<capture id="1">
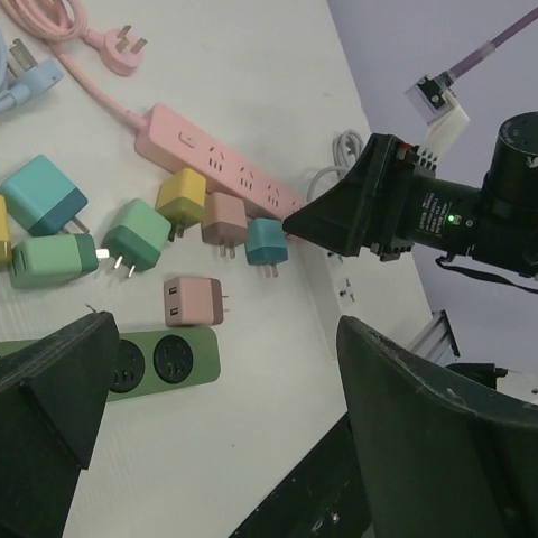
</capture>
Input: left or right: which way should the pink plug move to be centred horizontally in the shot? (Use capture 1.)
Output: right
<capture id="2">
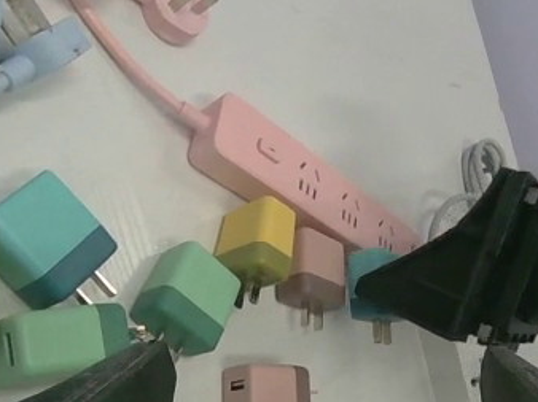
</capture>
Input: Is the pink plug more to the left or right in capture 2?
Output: left
